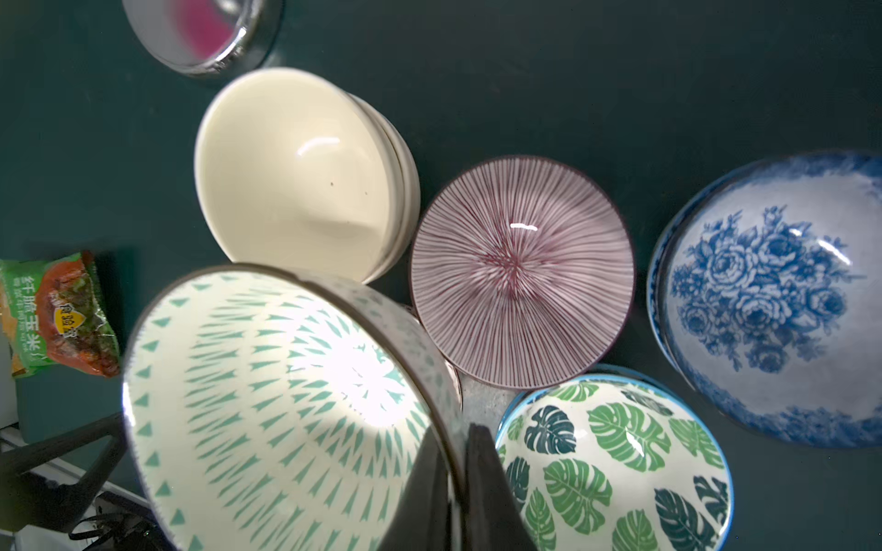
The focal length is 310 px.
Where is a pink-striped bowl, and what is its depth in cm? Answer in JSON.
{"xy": [520, 272], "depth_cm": 20.2}
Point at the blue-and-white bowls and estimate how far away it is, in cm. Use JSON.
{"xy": [763, 296], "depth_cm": 17.1}
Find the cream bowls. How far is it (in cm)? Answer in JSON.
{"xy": [286, 167], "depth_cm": 20.2}
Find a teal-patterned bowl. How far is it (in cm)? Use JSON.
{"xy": [268, 396], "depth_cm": 13.2}
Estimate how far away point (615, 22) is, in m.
0.194
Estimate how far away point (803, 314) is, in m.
0.164
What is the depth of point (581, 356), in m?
0.168
